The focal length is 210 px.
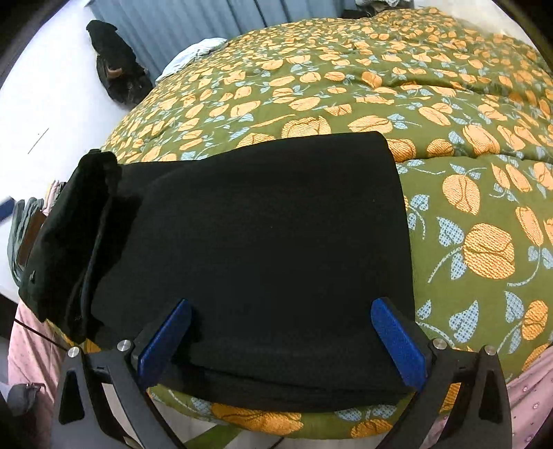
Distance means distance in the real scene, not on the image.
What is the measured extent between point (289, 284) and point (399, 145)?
14.0cm

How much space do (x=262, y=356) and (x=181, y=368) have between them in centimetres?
5.2

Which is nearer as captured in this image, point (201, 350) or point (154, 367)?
point (154, 367)

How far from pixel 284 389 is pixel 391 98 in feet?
0.983

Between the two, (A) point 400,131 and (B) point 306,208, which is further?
(A) point 400,131

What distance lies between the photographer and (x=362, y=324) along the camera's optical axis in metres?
0.094

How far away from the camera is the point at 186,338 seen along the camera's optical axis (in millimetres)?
103

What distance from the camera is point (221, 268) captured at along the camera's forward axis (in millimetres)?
120

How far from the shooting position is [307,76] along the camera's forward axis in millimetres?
270

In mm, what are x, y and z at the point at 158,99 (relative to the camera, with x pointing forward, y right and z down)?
(521, -408, -469)

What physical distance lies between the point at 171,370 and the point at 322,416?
0.295ft

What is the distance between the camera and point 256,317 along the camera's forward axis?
0.340 ft

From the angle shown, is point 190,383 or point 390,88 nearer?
point 190,383

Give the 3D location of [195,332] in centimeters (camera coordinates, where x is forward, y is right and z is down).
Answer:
(10.5, -4.7, 5.3)

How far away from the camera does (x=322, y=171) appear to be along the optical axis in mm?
129

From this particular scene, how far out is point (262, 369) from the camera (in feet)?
0.288

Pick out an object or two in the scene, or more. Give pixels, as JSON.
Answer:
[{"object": "dark bag", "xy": [114, 66]}]

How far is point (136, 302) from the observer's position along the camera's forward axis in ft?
0.409
